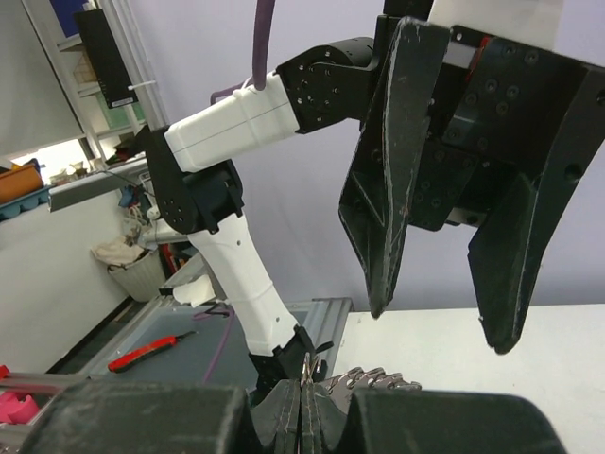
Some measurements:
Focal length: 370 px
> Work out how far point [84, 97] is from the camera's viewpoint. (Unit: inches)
Roughly 97.5 in from the viewpoint.
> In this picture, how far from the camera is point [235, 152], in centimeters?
Point [235, 152] sits about 37.2 cm away.
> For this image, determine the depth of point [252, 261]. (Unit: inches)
Close to 19.1 in.
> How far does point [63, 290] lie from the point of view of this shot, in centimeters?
The camera is 218.8 cm from point [63, 290].
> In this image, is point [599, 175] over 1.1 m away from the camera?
No
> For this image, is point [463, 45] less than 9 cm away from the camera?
No
